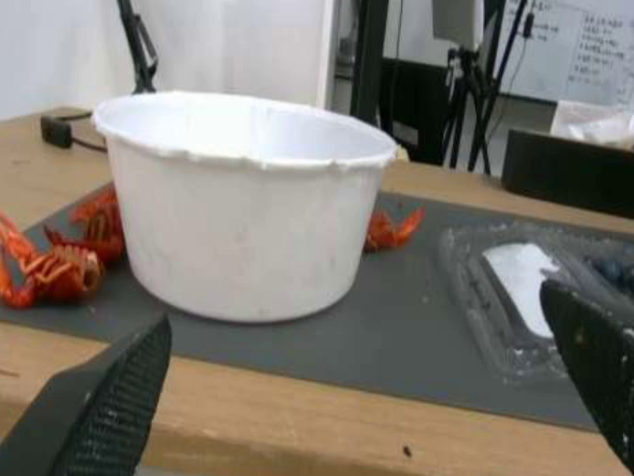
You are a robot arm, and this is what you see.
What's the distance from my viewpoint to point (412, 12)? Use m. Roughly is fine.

2.65 m

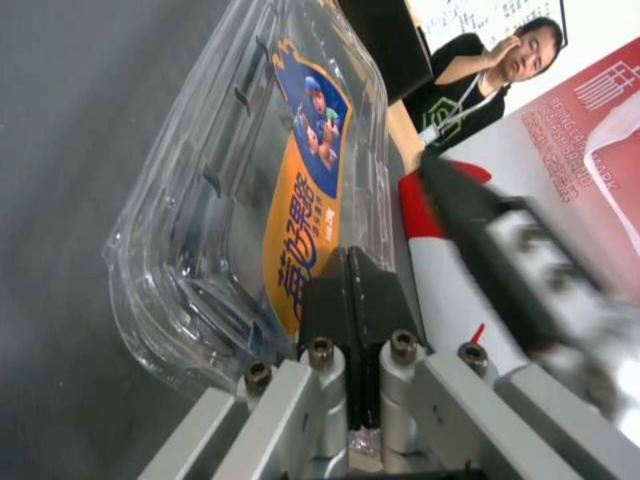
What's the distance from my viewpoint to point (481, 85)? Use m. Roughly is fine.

1.68 m

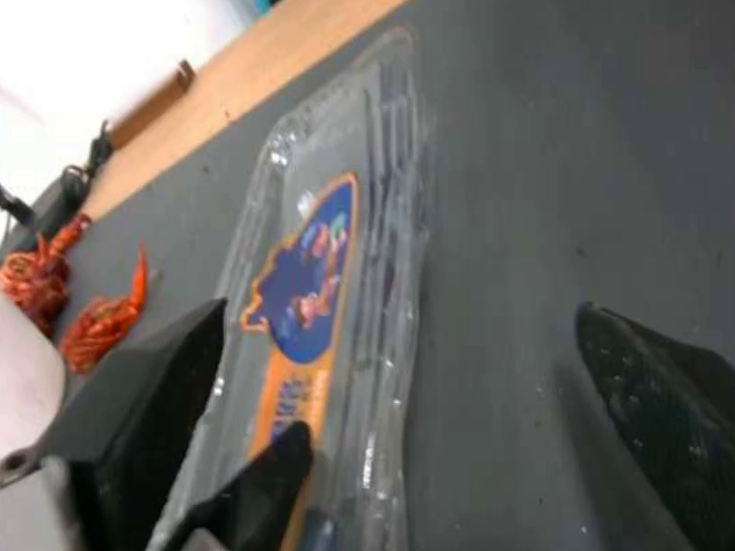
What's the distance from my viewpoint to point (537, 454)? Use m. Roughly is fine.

0.14 m

